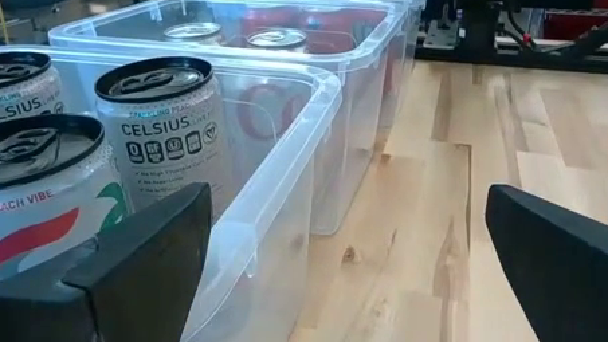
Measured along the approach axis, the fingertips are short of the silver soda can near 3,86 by 10.1 centimetres.
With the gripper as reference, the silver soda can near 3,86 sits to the left.
